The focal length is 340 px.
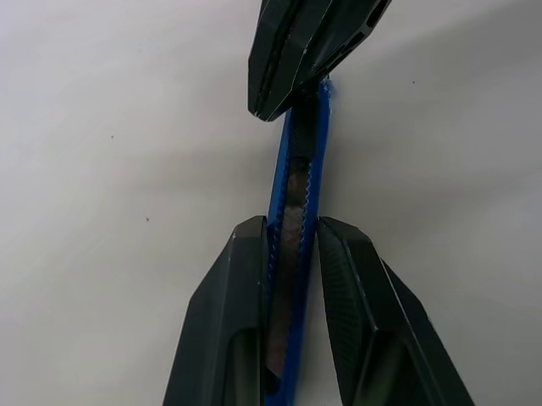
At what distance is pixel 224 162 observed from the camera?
11.7 cm

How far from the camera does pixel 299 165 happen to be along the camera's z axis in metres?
0.107

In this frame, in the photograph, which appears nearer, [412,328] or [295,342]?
[412,328]

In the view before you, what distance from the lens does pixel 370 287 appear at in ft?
0.215

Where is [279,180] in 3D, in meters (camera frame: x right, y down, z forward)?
(0.003, -0.007, 0.105)

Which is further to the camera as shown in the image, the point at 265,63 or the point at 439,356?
the point at 265,63

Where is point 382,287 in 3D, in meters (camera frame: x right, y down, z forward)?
(0.022, 0.017, 0.066)

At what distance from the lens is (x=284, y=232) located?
0.098m

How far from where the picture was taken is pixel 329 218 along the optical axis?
0.097 meters

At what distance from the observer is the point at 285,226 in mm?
98

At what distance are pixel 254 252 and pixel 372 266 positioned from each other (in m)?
0.025

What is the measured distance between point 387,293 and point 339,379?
0.080ft

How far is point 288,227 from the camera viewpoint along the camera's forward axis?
98 millimetres

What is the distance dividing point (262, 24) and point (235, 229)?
57mm

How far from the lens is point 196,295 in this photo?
67 mm

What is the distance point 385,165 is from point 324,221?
0.102 ft

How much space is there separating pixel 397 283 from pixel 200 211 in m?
0.067

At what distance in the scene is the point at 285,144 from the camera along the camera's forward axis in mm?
110

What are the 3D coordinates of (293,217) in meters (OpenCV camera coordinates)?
(0.007, 0.004, 0.099)

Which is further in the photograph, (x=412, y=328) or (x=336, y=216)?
(x=336, y=216)

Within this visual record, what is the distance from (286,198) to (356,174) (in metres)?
0.025
